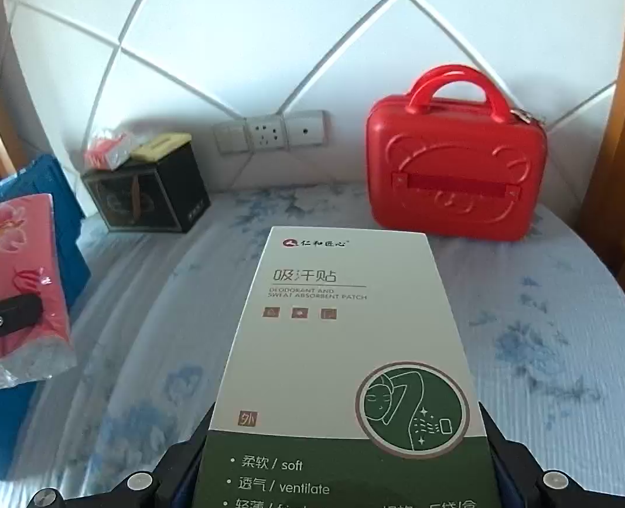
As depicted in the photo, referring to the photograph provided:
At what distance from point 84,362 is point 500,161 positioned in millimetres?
758

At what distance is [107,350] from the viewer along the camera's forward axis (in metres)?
0.543

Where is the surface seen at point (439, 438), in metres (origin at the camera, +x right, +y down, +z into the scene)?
(0.032, 0.046, 0.079)

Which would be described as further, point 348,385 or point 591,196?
point 591,196

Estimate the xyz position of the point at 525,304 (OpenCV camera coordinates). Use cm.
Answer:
(32.7, 6.8, 48.5)

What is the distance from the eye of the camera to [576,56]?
1.619 feet

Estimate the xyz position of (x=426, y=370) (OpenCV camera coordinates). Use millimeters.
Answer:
(33, 33, 97)

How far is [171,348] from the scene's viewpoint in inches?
20.79

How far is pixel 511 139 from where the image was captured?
1.495 feet

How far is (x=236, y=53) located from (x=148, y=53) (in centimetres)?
20.6

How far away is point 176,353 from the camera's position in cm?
52.0

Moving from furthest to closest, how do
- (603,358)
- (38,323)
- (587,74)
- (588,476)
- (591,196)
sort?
(591,196)
(587,74)
(603,358)
(588,476)
(38,323)

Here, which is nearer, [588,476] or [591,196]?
[588,476]

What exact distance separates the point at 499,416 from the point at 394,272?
1.169ft

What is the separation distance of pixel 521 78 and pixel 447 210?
336mm

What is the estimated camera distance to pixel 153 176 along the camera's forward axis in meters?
0.659

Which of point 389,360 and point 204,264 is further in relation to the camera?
point 204,264

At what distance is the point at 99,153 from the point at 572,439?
3.139 ft

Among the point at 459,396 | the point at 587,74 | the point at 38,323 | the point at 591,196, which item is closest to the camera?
the point at 459,396

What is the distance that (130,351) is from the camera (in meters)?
0.534

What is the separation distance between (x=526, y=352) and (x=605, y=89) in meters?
0.592

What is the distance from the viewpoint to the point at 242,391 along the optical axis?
93mm

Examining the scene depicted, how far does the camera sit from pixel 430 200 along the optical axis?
56.1cm
